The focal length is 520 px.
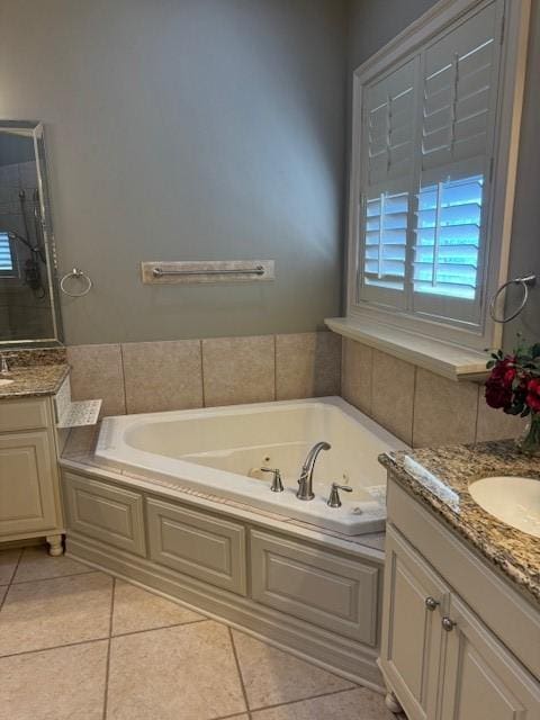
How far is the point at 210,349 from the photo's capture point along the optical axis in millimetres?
2906

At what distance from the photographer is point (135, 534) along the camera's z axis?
224cm

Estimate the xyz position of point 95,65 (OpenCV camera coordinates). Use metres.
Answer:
(-0.85, -1.44, 2.53)

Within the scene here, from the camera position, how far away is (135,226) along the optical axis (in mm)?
2711

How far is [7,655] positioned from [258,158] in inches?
98.6

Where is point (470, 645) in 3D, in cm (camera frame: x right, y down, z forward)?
(43, 61, 111)

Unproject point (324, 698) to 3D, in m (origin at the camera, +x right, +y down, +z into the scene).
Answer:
(0.18, 1.10, 1.69)

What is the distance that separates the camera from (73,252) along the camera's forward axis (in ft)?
8.79

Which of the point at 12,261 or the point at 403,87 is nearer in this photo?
the point at 403,87

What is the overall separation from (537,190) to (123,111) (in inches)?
78.8

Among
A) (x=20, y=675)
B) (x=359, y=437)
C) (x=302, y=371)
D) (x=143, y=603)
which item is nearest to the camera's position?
(x=20, y=675)

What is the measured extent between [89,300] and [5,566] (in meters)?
1.35

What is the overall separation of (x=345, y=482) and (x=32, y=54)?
255 cm

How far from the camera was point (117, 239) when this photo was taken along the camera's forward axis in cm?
271

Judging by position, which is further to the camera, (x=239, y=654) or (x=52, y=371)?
(x=52, y=371)

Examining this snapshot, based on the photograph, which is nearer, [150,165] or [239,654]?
[239,654]

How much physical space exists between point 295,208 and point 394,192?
70 centimetres

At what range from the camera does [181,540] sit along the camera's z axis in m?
2.10

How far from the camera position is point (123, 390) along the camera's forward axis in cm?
285

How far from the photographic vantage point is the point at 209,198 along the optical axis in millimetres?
2775

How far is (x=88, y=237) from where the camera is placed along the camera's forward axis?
8.78 ft

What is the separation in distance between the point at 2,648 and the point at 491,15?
9.10 ft

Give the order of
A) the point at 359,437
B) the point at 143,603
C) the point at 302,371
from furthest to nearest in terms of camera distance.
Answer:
the point at 302,371
the point at 359,437
the point at 143,603
